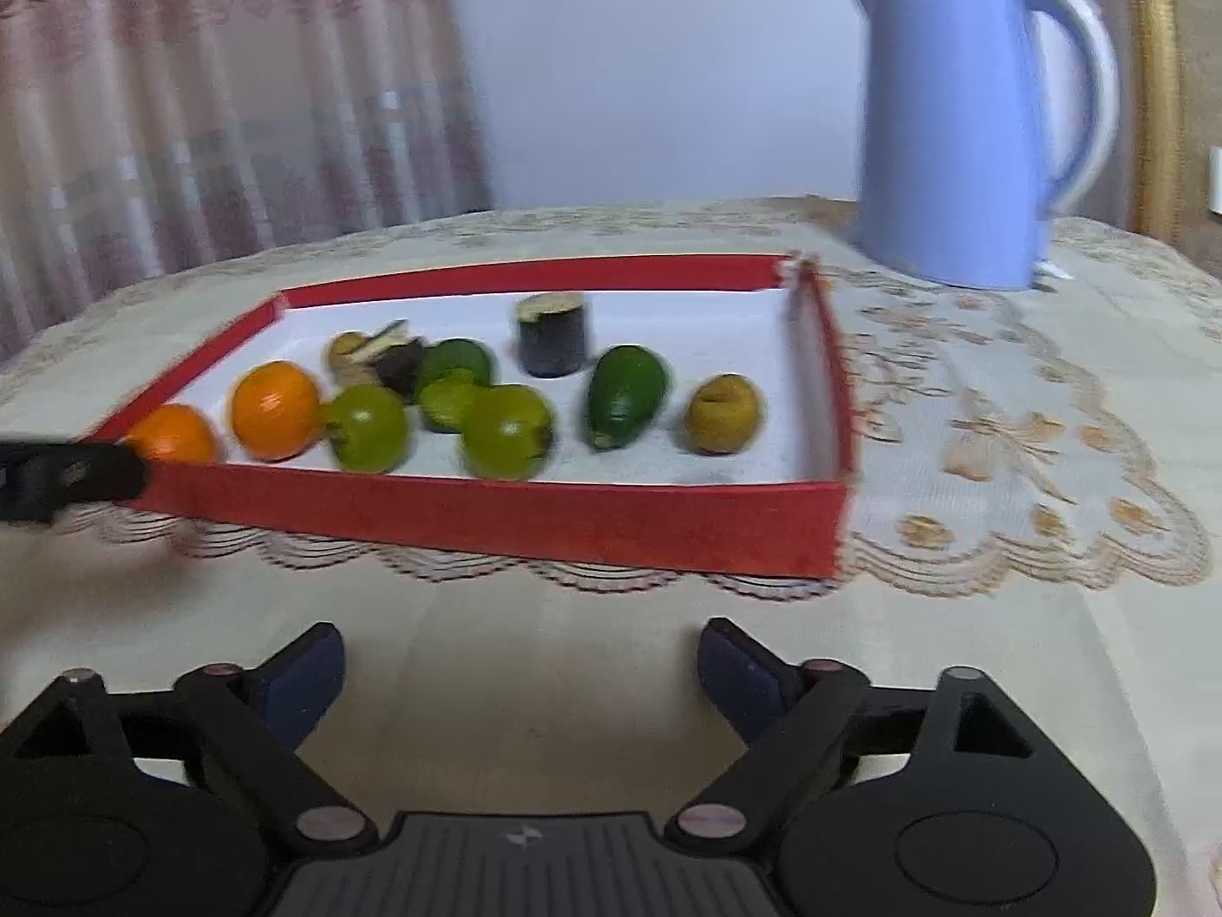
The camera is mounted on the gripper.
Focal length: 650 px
<question>The green fruit near (x=626, y=390) is where the blue kettle has to end up. Which way does it move, left or right?</question>
<answer>Left.</answer>
<question>Okay, so there's the red tray near (x=709, y=527). Is the blue kettle farther from the camera than that, or closer?</question>
<answer>Farther.</answer>
<question>Would a person carrying the red tray near (x=709, y=527) over to the blue kettle have to move it toward the right or the left side of the photo?</question>
<answer>Right.</answer>
<question>Given a maximum jaw aperture of 1 centimetre, is the green fruit near (x=626, y=390) narrow enough to be grasped between the jaws?</question>
<answer>No.</answer>
<question>Looking at the frame, which way is the red tray near (x=709, y=527) from the blue kettle, up or down?</question>
<answer>Down.</answer>
<question>Say whether the green fruit near (x=626, y=390) appears up or down from the blue kettle in the image.</question>
<answer>Down.</answer>
